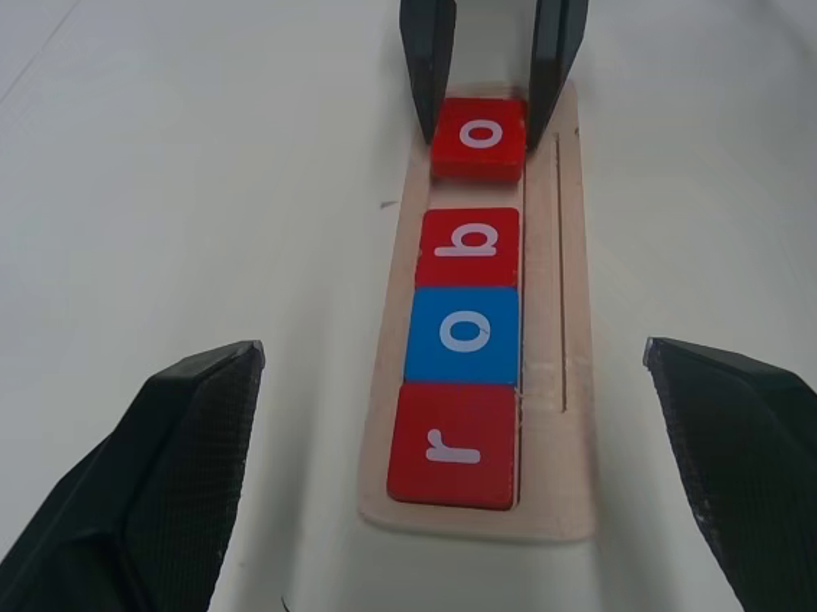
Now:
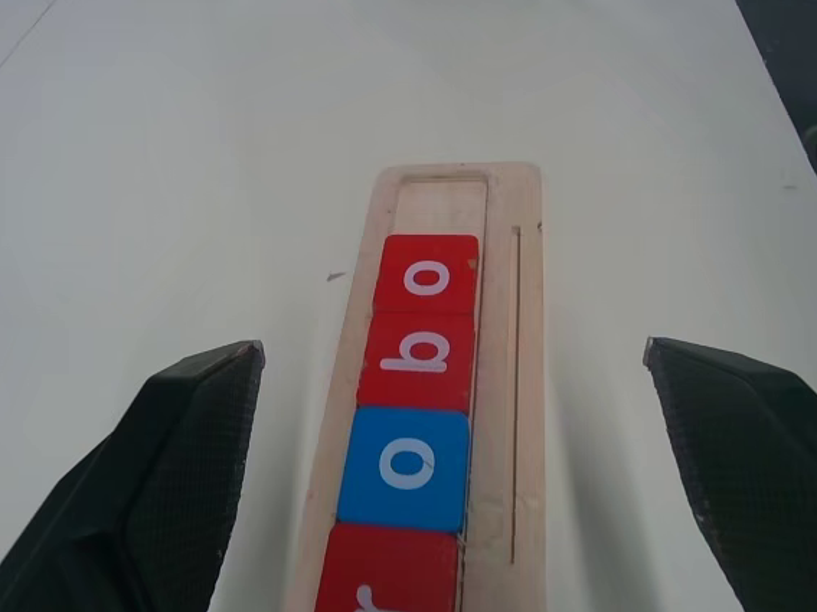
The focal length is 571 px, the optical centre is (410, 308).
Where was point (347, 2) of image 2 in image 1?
out of view
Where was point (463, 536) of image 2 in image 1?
[519, 390]
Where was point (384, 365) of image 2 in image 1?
[438, 252]
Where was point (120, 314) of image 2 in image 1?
[189, 230]
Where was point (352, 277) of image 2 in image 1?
[401, 186]
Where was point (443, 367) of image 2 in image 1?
[492, 252]
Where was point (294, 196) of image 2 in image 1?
[342, 120]
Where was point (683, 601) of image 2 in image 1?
hidden
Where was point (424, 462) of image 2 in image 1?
[480, 330]
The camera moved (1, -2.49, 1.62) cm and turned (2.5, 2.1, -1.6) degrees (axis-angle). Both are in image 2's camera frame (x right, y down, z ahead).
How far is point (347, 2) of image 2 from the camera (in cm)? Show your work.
Match in image 1: out of view, so can't triangulate
Depth: about 29.5 cm
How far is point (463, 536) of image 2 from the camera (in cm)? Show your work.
Match in image 1: (519, 390)
Lens distortion: small
With the camera's turn undone = (519, 390) rotated by (-2.5, -2.1, 1.6) degrees = (495, 418)
Shift in y = 418 - 536 = -118 px
Pixels from centre = 418 - 308 = 110 px
Depth = (focal length * move down - pixels from centre * move ahead) / shift = (571 * (-2.49) - 110 * 1.62) / (-118) = (-1421.79 - 178.2) / (-118) = -1599.99 / (-118) = 13.6 cm
